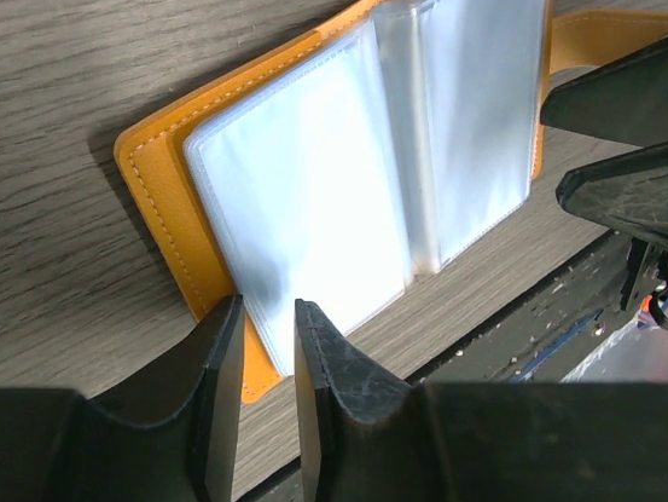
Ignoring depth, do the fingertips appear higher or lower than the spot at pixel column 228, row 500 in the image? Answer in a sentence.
The fingertips are higher in the image.
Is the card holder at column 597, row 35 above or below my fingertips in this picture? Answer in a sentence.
In the picture, the card holder at column 597, row 35 is above the fingertips.
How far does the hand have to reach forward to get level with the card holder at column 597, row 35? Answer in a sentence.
Ignoring sideways offset, the card holder at column 597, row 35 is ahead of the fingertips along the approach axis by 3.6 in.
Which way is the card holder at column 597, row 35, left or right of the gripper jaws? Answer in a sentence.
To grasp the card holder at column 597, row 35, the jaws have to slide right.
